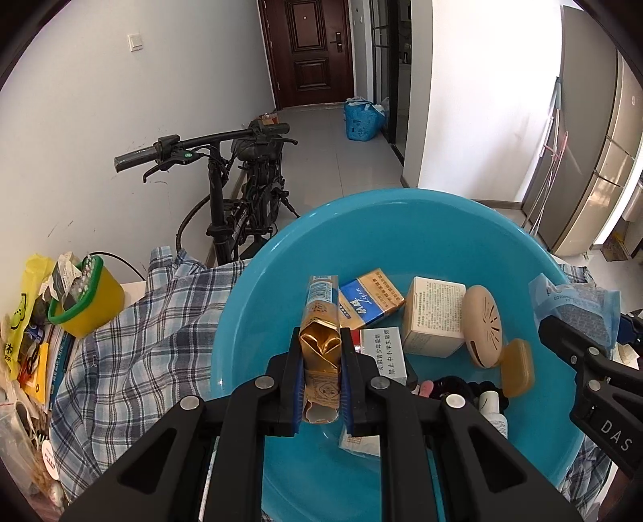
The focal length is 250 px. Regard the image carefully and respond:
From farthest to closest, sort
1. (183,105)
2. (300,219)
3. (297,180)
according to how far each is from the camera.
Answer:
(297,180) → (183,105) → (300,219)

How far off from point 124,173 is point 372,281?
918 mm

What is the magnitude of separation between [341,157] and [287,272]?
2.052 meters

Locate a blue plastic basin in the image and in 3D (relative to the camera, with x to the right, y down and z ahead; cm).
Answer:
(281,289), at (-3.6, 1.7, 22.4)

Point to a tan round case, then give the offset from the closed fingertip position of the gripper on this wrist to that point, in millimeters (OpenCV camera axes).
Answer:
(482, 325), offset (138, 12, 44)

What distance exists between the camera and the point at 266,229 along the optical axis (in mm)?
1154

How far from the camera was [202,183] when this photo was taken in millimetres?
1253

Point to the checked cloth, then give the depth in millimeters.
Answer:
[133,341], 265 millimeters

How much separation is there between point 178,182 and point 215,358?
3.796 ft

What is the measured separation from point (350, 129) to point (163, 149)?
222.8 cm

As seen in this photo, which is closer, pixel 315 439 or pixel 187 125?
pixel 315 439

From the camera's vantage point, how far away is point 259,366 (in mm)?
179

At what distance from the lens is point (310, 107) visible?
3.151 metres

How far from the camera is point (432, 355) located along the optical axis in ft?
0.740

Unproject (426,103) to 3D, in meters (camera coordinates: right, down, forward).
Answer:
(0.553, -0.883, 0.990)

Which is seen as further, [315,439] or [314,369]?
[315,439]

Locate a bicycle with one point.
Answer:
[241, 189]

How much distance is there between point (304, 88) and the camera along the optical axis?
9.751ft

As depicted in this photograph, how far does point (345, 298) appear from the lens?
0.258 meters

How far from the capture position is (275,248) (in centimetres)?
22.1

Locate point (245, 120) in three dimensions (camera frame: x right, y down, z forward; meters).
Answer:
(-0.718, -1.432, 1.946)
